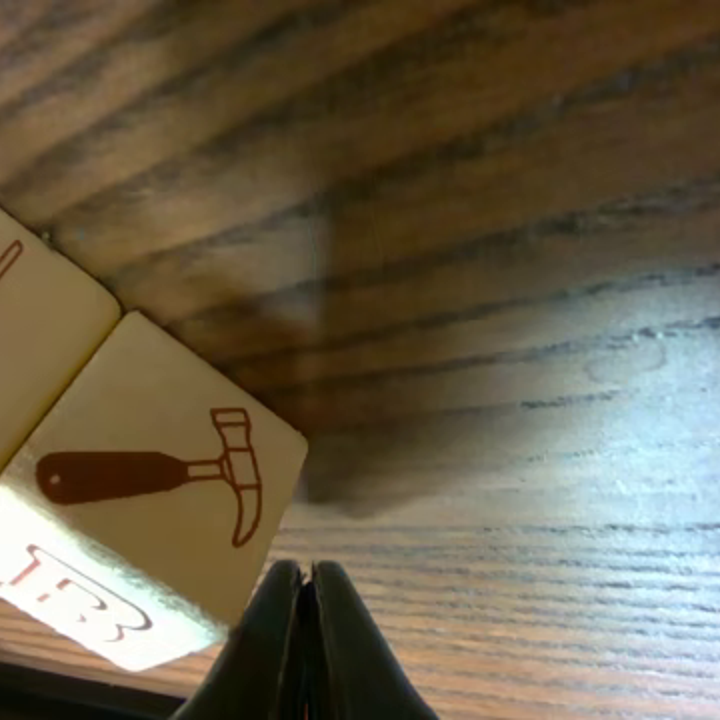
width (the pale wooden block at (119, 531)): 31 millimetres
